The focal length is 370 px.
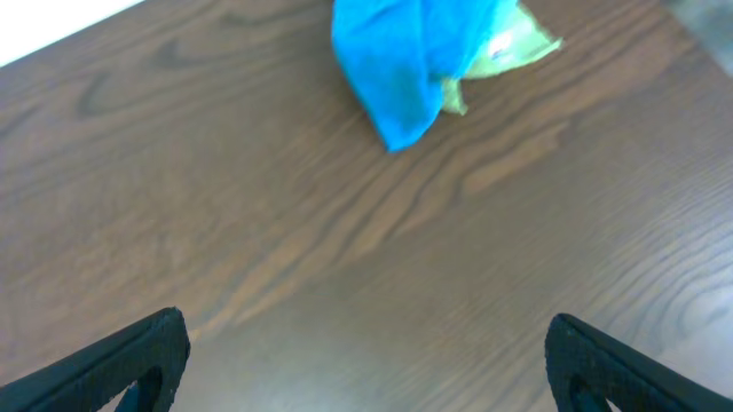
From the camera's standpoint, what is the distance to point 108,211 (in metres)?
0.338

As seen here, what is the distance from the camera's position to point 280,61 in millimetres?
367

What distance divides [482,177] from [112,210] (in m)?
0.336

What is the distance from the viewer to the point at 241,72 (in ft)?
1.201

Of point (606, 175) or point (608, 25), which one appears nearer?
point (606, 175)

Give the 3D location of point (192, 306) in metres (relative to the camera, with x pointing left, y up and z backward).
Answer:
(0.144, -0.086, -0.314)

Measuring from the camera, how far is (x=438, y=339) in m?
0.297

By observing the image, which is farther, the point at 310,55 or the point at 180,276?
the point at 310,55

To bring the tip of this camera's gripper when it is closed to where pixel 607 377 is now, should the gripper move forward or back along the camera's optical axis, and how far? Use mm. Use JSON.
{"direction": "back", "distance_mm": 22}

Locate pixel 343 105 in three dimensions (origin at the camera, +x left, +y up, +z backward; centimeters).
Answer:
(1.9, 9.3, -35.1)

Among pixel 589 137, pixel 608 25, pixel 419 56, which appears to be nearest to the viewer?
pixel 419 56

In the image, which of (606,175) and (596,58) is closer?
(606,175)

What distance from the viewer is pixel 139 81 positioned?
0.370 meters

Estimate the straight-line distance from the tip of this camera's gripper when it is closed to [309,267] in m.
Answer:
0.227

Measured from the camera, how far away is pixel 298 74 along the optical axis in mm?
362

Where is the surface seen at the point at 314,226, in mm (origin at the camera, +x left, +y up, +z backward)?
(42, -19, -325)

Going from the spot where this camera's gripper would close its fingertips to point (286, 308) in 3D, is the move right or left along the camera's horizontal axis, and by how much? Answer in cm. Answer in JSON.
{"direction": "left", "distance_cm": 6.3}

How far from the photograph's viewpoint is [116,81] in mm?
372

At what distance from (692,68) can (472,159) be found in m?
0.225

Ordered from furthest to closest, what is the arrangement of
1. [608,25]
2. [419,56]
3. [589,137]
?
[608,25] > [589,137] > [419,56]

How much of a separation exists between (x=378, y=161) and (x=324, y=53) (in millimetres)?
127

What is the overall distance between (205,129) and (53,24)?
0.215 m

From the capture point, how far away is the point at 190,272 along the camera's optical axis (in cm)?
32.1

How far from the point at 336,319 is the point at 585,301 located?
0.666 ft

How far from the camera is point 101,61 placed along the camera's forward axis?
0.378 metres

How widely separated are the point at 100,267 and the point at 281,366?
0.185 m

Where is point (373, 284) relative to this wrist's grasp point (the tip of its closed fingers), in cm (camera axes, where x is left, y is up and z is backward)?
(-0.9, -3.2, -21.5)
